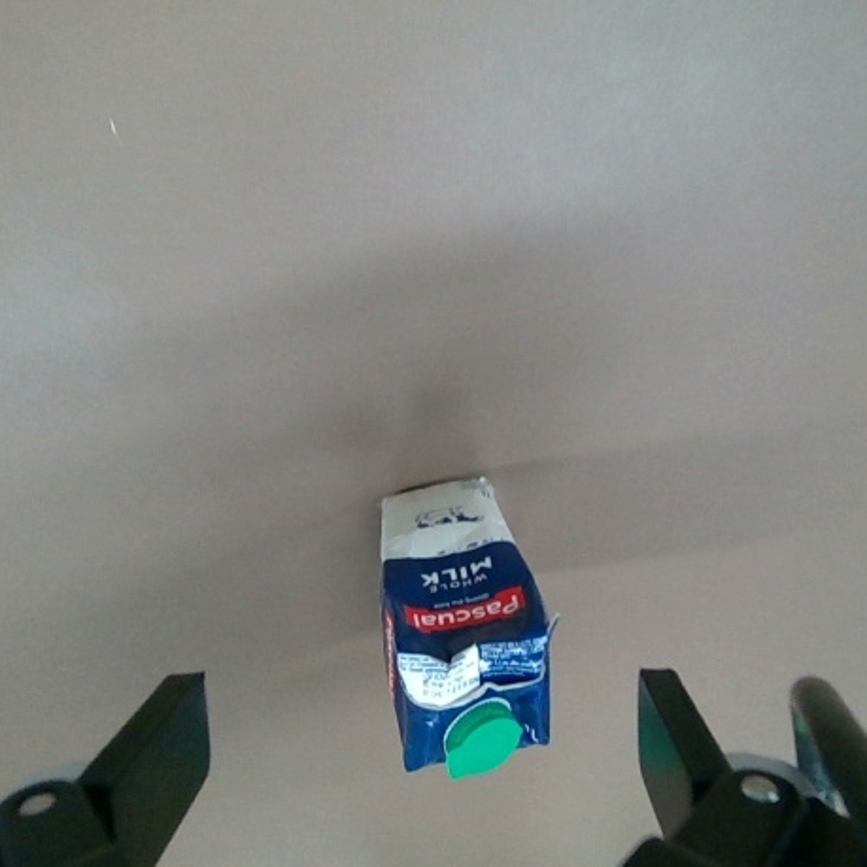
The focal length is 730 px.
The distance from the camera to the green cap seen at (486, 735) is 31.5 cm.
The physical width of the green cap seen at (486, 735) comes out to 3.5 cm.
